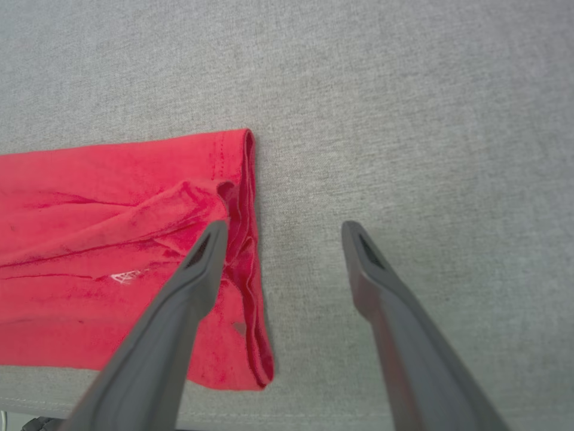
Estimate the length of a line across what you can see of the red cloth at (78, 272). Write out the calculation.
Actual span ≈ 13.4 cm
Opposite edges: (67, 149), (87, 367)
Span in the image = √((87 − 67)² + (367 − 149)²) = 219 px
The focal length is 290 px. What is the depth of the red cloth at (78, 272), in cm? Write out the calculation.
Distance = focal length × actual span / span in the image = 290 × 13.4 / 219 = 17.7 cm
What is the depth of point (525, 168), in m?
0.131
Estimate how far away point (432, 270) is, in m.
0.136
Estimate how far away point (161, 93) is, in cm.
18.5
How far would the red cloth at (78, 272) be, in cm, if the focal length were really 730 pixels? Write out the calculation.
Distance = focal length × actual span / span in the image = 730 × 13.4 / 219 = 44.7 cm
